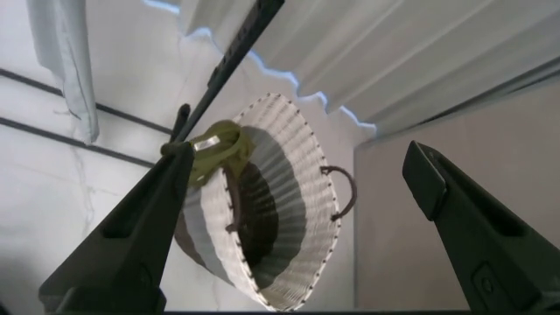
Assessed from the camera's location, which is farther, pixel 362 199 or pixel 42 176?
pixel 362 199

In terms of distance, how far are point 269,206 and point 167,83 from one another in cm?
62.9

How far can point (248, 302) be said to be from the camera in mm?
1031

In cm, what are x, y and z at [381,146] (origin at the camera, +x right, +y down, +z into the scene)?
(54.2, -6.3, 146.0)

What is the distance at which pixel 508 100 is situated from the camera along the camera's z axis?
3.393ft

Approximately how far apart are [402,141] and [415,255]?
534 mm

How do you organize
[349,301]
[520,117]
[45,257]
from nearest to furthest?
[45,257], [520,117], [349,301]

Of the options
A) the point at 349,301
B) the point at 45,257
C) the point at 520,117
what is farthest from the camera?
the point at 349,301

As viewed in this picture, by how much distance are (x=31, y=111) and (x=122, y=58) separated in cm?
35.3

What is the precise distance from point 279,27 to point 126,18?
0.61 metres

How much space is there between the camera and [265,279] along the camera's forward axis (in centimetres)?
79.7

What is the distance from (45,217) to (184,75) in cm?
69.0

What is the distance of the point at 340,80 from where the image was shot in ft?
4.58

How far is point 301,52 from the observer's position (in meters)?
1.30

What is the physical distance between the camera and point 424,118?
1.42 metres

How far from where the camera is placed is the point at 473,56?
1.13 metres

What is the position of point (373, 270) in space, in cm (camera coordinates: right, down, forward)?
(43.3, 50.5, 126.9)

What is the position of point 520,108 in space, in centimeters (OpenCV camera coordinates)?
(86.9, -17.8, 99.5)

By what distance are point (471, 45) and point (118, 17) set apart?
1376 mm

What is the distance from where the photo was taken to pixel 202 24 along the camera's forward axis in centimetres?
120.9

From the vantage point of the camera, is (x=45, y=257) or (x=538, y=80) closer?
(x=45, y=257)

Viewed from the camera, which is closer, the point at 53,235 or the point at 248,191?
the point at 53,235

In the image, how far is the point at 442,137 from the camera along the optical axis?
3.954 ft
